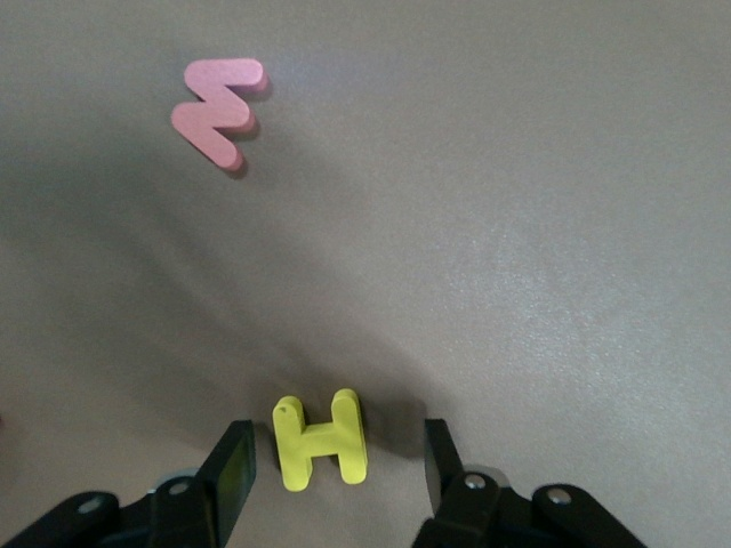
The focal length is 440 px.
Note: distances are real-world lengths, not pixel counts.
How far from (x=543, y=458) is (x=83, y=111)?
0.672 ft

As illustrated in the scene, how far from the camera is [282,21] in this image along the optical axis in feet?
0.493

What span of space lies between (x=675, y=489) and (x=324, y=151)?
0.178 meters

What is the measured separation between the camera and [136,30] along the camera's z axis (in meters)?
0.150

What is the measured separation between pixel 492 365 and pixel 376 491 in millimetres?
63

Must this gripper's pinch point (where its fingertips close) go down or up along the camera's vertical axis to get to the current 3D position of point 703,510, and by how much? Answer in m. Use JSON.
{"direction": "down", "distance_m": 0.027}

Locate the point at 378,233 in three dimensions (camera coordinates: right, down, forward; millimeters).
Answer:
(4, -15, 155)

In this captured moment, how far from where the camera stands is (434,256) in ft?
0.511

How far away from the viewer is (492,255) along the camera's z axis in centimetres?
15.6

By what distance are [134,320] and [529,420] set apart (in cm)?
14.7

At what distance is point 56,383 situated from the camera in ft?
0.520

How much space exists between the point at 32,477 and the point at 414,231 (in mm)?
166

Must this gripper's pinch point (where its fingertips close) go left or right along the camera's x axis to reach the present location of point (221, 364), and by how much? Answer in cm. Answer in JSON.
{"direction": "left", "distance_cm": 4.2}

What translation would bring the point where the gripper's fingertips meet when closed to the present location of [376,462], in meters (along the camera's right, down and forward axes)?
(0.014, 0.009, -0.003)

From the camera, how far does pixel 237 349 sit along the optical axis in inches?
6.22

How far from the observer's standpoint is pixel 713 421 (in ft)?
0.526

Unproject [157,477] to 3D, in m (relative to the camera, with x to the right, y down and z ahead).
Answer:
(-0.077, 0.074, 0.161)

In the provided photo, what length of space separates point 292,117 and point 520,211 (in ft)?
0.282

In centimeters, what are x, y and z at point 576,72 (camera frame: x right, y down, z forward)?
(7.2, -7.0, 15.2)

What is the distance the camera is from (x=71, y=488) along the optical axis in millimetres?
161

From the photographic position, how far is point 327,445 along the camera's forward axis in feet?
0.499

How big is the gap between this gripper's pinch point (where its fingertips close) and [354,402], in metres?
0.022
